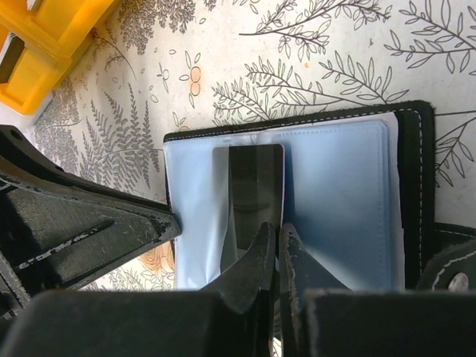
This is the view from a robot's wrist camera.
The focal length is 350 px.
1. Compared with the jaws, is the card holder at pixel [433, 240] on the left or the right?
right
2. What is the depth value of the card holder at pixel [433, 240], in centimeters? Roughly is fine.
12
